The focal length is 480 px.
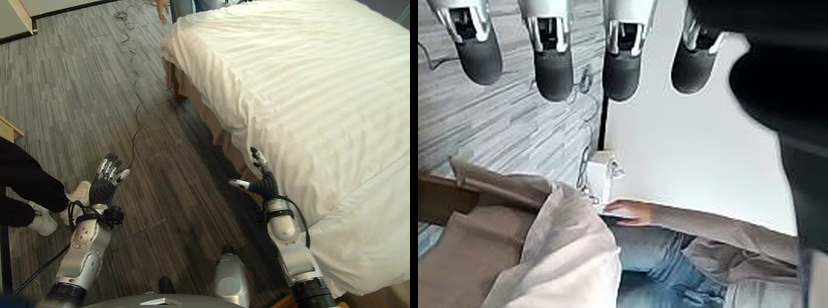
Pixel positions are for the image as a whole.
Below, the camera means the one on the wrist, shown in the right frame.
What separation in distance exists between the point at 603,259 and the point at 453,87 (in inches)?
23.98

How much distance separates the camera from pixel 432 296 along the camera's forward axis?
25.24 inches

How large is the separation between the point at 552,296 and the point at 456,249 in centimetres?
21.0

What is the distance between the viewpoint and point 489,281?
687mm

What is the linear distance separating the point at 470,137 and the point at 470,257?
0.573 m

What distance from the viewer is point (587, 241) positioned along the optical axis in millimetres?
797

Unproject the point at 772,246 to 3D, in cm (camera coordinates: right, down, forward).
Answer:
(32.0, 19.9, 100.8)

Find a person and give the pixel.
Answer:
[713, 276]

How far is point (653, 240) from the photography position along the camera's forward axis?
1110mm

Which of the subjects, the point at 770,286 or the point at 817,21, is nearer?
the point at 817,21

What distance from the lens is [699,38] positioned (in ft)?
0.536

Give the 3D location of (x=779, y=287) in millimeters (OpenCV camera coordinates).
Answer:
(332, 283, 988)

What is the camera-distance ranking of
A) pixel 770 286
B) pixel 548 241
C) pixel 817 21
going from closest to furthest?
1. pixel 817 21
2. pixel 548 241
3. pixel 770 286

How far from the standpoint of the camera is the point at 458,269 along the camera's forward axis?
707 mm

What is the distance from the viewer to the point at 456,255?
29.10 inches

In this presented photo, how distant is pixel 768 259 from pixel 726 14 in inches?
41.39

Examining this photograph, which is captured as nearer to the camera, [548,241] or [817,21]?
[817,21]

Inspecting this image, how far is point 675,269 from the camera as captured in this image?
1.096m
